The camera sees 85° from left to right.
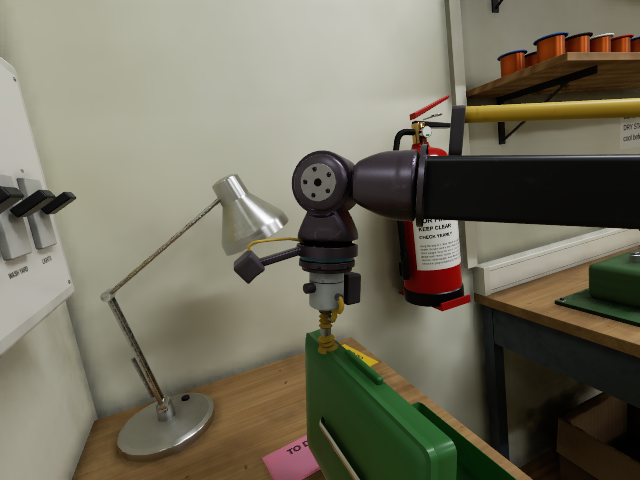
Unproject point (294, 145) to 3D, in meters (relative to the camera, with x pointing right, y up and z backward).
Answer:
(-0.062, 0.228, -0.840)

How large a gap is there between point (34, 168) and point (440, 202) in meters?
0.479

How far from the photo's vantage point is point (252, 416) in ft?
2.154

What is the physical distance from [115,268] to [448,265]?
2.445 feet

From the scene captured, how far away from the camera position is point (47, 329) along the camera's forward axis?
59.1cm

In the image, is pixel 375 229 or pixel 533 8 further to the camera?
pixel 533 8

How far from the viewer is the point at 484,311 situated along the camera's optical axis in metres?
1.106

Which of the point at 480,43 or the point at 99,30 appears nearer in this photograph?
the point at 99,30

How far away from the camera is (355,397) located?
1.069ft

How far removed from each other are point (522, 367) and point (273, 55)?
4.198 ft

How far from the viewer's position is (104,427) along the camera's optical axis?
68.7 cm

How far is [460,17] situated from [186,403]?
1177 millimetres

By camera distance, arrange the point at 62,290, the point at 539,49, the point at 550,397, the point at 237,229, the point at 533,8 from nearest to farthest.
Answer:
1. the point at 62,290
2. the point at 237,229
3. the point at 539,49
4. the point at 533,8
5. the point at 550,397

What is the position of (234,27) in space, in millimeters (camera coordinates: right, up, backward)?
(-188, 466, -763)

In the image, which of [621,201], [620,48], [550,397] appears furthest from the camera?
[550,397]

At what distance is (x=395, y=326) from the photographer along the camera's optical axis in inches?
39.68

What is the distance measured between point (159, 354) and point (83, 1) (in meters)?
0.722

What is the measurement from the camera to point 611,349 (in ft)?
2.561

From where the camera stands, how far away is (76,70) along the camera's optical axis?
0.665 m

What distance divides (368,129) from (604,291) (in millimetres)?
727

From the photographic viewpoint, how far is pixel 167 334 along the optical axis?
77.6 centimetres

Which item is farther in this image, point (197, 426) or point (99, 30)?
point (99, 30)

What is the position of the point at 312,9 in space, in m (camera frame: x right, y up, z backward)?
(-0.018, 0.546, -0.823)
